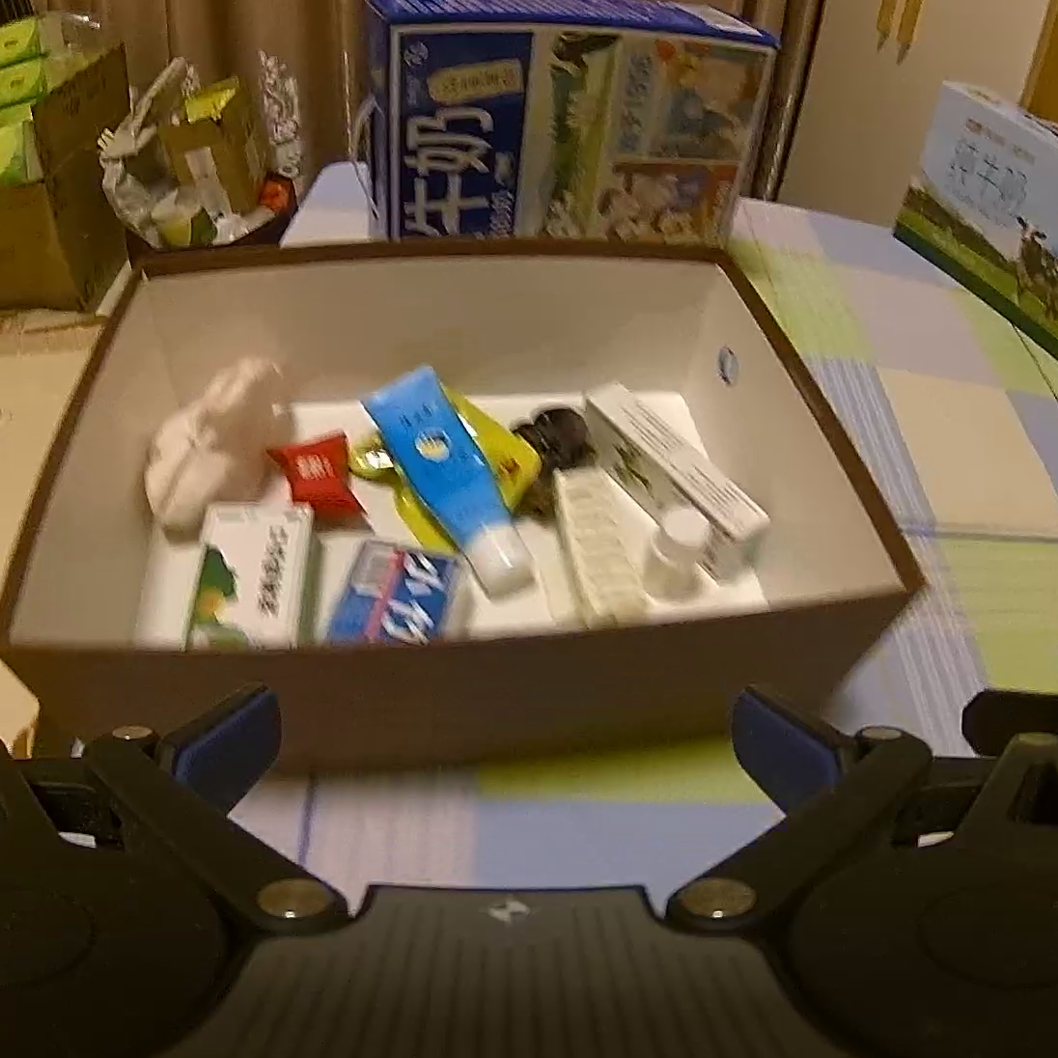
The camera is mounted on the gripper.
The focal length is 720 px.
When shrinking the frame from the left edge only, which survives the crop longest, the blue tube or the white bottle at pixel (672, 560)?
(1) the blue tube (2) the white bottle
(2) the white bottle
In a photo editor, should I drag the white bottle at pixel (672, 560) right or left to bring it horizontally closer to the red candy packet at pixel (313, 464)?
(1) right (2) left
(2) left
